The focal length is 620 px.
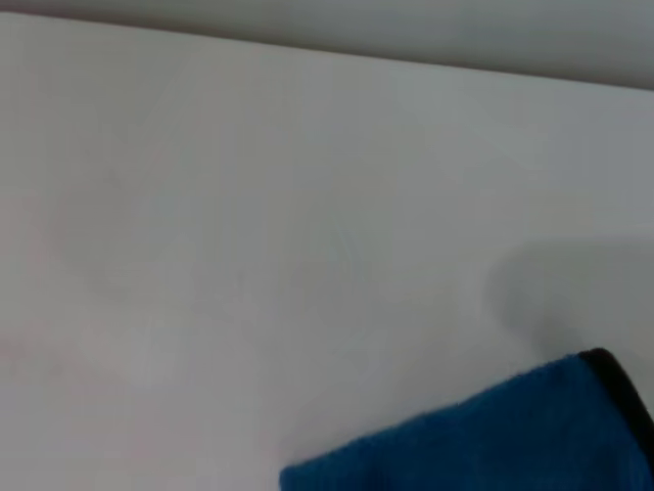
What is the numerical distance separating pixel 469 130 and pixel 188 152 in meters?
0.120

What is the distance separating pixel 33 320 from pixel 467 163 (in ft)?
0.594

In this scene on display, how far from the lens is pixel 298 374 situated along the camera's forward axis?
224 mm

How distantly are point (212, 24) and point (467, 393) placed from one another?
0.221m

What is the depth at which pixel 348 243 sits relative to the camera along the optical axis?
243mm

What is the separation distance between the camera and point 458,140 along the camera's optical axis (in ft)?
0.849

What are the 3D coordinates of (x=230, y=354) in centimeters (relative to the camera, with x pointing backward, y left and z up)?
(-22.8, 3.8, -4.0)

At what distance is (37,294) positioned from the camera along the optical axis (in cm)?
24.3

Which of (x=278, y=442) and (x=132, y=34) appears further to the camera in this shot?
(x=132, y=34)

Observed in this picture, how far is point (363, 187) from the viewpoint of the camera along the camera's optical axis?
0.253m

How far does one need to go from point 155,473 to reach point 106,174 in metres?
0.124

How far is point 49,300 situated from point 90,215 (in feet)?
0.124

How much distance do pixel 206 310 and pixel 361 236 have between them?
6.6 cm

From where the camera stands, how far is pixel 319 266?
0.789 feet

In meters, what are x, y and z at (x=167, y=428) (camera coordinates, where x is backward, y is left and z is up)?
(-0.219, 0.059, -0.064)

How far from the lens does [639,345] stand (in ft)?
0.723

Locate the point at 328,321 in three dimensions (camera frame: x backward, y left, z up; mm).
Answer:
(-231, 2, -28)

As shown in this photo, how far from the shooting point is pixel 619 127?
259mm

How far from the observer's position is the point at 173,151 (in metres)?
0.267
